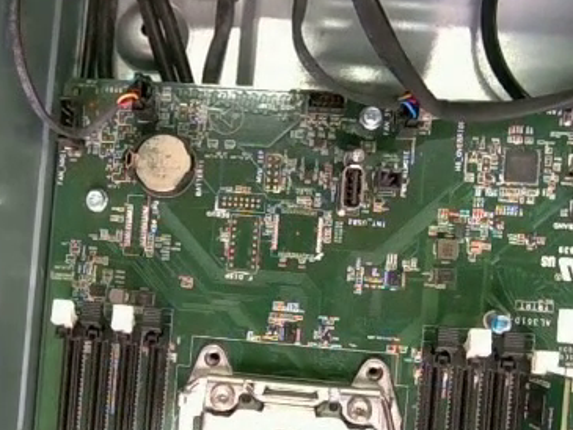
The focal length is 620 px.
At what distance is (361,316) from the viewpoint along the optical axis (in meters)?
0.21

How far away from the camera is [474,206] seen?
22.0cm

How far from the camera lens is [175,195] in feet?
0.72

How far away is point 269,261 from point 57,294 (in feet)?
0.25

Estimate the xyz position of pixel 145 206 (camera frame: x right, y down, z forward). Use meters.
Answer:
(-0.050, -0.003, 0.219)

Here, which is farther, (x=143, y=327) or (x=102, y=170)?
(x=102, y=170)

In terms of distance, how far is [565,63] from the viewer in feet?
0.79

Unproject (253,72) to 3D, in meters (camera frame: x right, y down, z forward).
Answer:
(-0.013, -0.053, 0.240)

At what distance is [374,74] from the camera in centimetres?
23.9

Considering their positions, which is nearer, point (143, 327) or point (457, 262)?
point (143, 327)

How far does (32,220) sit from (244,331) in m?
0.08

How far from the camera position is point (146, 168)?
215mm

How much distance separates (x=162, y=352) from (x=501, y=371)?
0.11 meters

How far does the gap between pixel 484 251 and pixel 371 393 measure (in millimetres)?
62

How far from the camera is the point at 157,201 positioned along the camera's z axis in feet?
0.72

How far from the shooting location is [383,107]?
8.82 inches

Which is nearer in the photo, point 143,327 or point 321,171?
point 143,327

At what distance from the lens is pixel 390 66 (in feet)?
0.60

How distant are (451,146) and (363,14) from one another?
73mm

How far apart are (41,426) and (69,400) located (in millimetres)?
16

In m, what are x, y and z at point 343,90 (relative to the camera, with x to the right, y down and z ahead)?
(0.020, -0.045, 0.235)
